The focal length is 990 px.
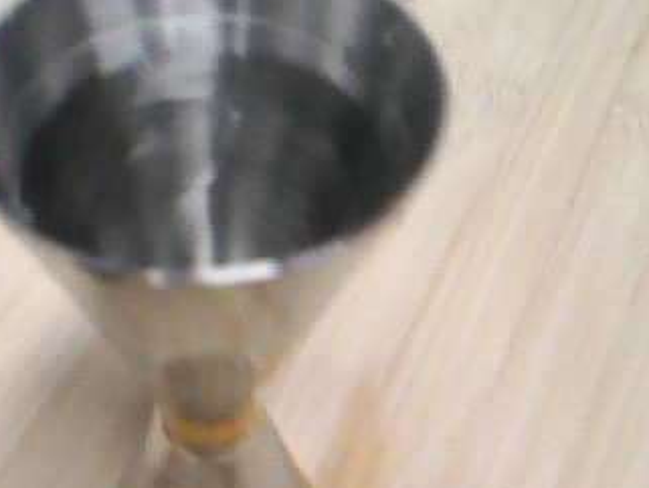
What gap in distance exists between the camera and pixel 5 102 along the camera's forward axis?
118 millimetres

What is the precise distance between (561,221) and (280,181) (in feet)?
0.397

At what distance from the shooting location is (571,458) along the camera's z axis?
204 mm

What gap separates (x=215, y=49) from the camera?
0.133m

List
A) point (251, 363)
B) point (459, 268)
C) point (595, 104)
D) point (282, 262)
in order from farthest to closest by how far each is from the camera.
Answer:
point (595, 104) > point (459, 268) > point (251, 363) > point (282, 262)

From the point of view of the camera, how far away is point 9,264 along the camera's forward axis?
0.220 m

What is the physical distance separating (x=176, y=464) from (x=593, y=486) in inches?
3.28

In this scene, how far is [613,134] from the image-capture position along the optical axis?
0.847 ft

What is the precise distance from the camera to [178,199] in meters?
0.140

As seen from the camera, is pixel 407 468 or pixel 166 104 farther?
pixel 407 468

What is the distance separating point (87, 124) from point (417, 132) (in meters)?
0.045

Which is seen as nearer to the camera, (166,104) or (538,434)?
(166,104)

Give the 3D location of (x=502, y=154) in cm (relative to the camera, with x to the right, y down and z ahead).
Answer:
(4.3, -2.2, 25.2)

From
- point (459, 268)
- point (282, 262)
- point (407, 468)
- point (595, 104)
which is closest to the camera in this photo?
point (282, 262)

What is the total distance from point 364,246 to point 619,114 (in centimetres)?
17.5

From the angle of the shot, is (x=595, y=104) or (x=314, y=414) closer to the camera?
(x=314, y=414)

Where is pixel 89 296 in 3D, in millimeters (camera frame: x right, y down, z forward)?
(-25, 6, 104)

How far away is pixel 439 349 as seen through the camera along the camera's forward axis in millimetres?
217

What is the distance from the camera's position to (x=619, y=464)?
204 mm

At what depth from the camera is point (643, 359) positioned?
0.219 metres

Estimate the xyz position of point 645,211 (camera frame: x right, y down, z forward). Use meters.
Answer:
(0.075, -0.007, 0.244)

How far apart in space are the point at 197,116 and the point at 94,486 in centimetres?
8.8
